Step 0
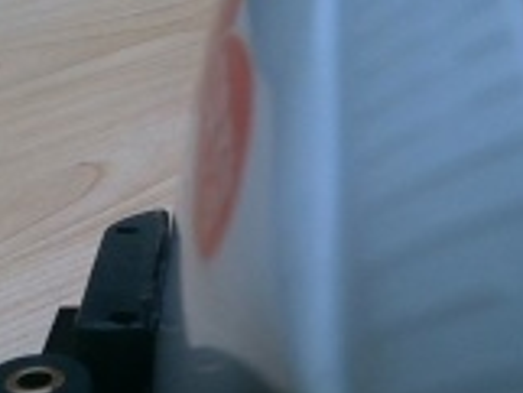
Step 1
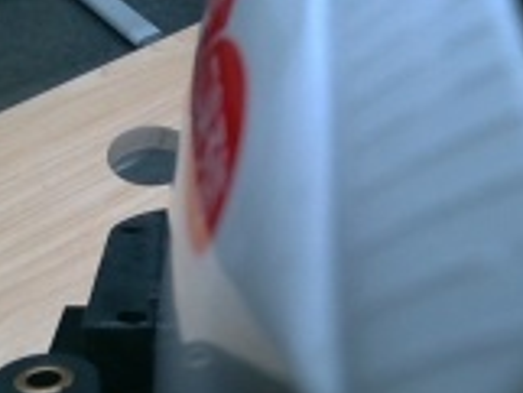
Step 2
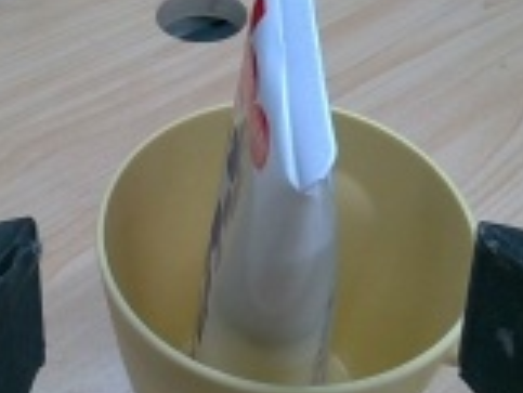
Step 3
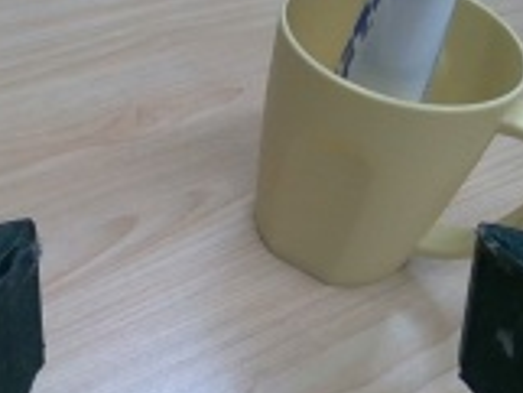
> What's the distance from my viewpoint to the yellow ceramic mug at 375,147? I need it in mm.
237 mm
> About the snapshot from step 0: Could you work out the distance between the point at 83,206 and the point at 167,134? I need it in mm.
39 mm
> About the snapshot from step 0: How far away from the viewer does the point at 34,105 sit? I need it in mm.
237 mm
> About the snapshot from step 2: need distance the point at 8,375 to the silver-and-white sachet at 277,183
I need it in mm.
44 mm
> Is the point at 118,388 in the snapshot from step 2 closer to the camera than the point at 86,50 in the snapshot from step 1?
yes
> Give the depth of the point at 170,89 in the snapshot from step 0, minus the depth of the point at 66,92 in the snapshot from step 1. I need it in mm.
-177 mm
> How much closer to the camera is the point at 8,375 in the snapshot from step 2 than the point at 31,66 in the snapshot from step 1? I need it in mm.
1401 mm
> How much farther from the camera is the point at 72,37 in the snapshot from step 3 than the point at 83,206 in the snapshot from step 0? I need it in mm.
181 mm
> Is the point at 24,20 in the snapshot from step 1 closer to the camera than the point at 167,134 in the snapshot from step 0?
no
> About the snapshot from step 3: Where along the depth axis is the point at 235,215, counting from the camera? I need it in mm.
318 mm
